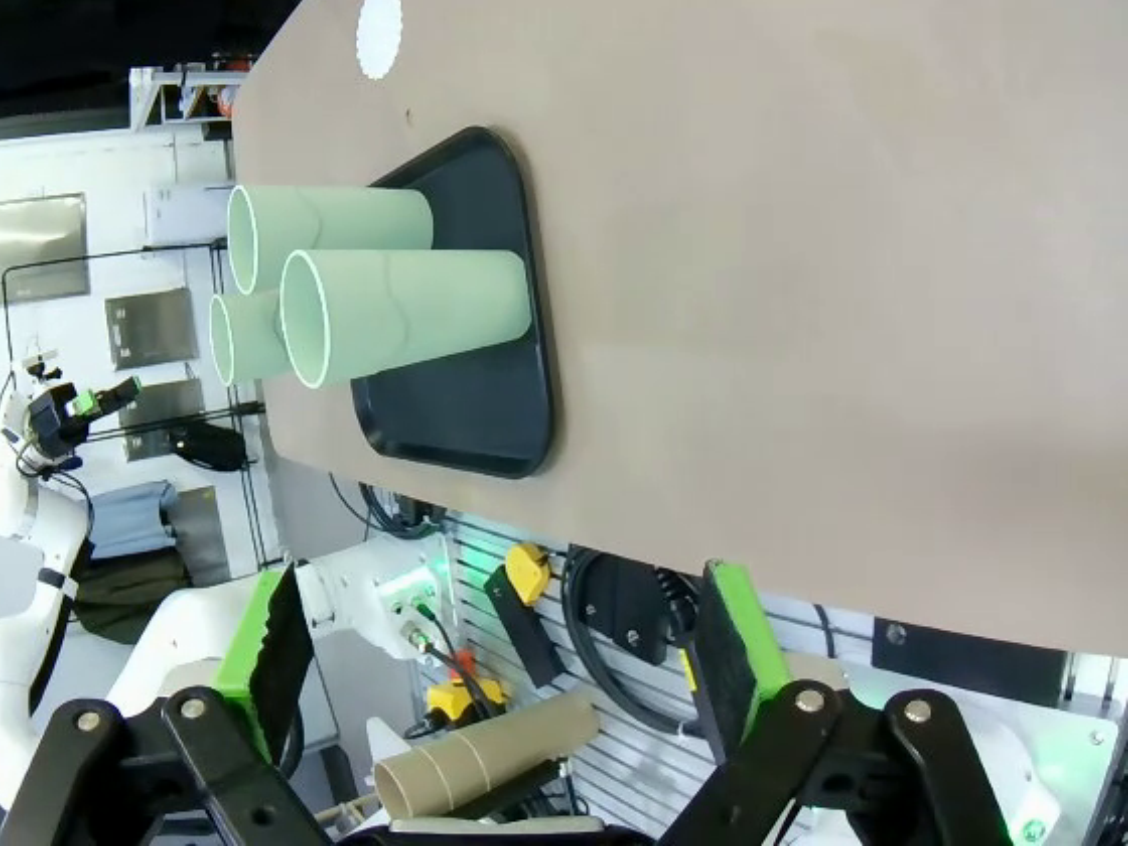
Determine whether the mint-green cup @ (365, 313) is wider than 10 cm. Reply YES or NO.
NO
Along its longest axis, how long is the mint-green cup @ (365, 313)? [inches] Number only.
7
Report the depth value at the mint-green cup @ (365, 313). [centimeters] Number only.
42
